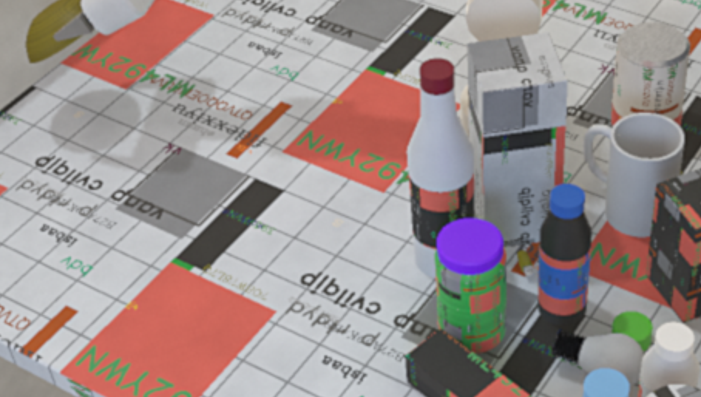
Query: What's the 3D distance the jar at <471, 283> to the bottle at <564, 257>? Round it.
Result: 0.1 m
Query: For this image, determine the depth of the jar at <471, 283>. Round it.
Result: 1.1 m
Query: Estimate how far from the lens point <669, 122> is. Round it.
Result: 1.2 m
Query: From the camera, how far is the bottle at <564, 257>? Round it.
Result: 1.1 m
Query: Compare the depth of point <450, 289> and point <672, 107>; which is closer to the camera?
Result: point <450, 289>
Query: What's the 3D distance point <450, 289> to point <45, 181>? Round it.
Result: 0.5 m
